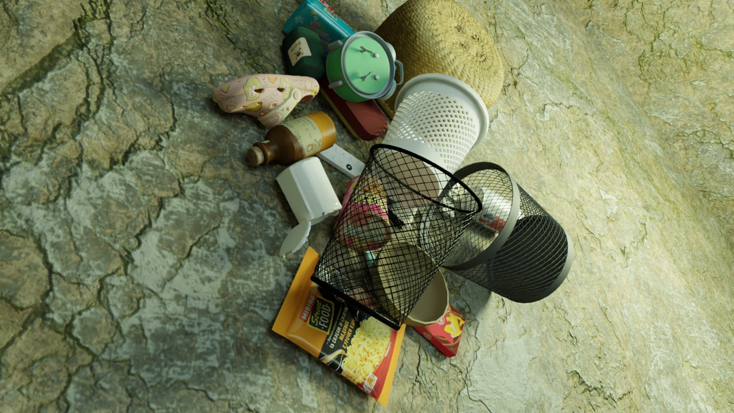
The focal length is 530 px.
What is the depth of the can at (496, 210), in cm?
118.6
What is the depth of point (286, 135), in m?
0.836
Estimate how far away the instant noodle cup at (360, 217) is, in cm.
91.1
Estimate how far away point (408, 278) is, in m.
0.864
